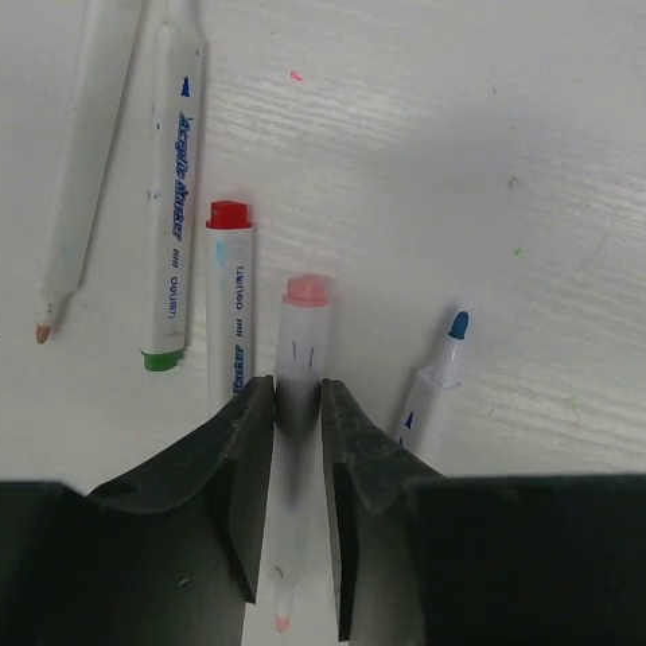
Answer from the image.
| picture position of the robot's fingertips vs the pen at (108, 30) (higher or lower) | lower |
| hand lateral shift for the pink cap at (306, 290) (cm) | right: 0.3 |
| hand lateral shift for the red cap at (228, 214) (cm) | left: 1.8 |
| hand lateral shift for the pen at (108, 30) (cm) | left: 4.8 |
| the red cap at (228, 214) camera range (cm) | 14.2 |
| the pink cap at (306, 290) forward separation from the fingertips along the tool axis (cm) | 1.8 |
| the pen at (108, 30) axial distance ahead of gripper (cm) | 6.5 |
